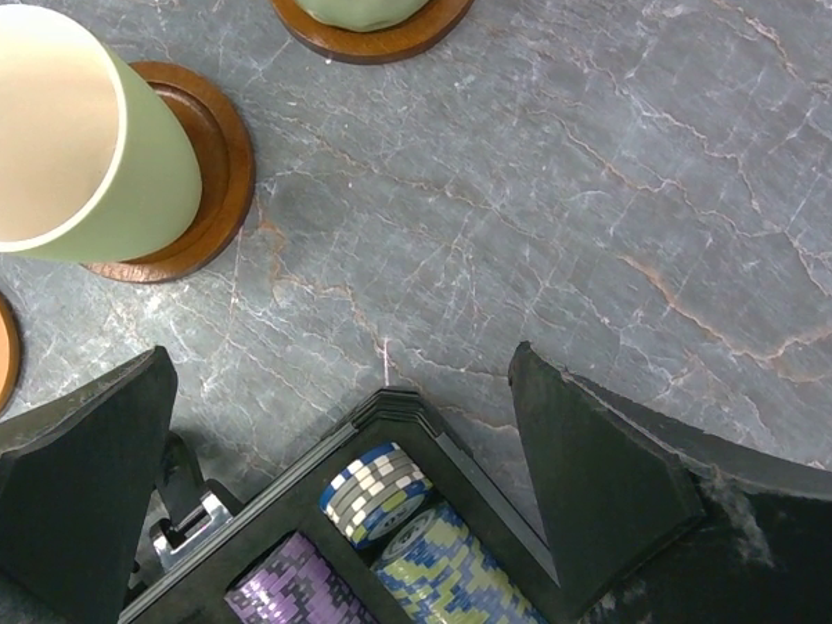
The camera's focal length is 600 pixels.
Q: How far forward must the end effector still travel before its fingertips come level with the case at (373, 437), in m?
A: 0.023 metres in the pointing direction.
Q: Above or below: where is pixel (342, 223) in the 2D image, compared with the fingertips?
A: In the 2D image, pixel (342, 223) is above the fingertips.
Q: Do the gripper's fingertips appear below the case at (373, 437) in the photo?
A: No.
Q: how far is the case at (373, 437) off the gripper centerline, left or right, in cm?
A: 1.2 centimetres to the right.
